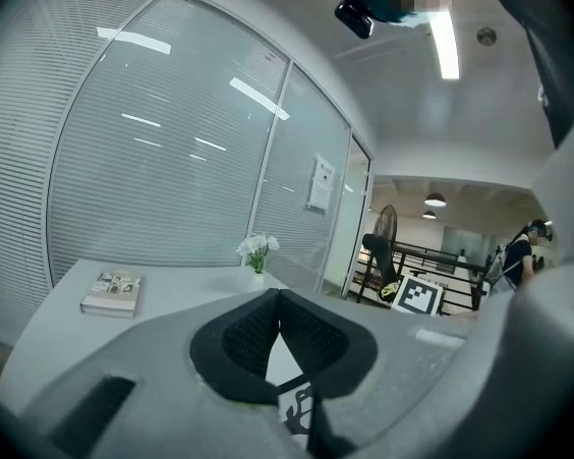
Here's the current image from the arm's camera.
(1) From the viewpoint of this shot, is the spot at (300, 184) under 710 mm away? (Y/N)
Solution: N.
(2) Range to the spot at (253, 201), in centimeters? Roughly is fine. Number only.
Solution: 92
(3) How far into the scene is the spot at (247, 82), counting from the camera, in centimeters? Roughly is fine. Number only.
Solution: 69
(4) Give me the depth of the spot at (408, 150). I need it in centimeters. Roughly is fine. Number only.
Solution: 203
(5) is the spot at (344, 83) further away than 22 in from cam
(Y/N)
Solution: Y.
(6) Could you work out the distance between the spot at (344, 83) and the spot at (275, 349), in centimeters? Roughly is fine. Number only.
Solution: 252
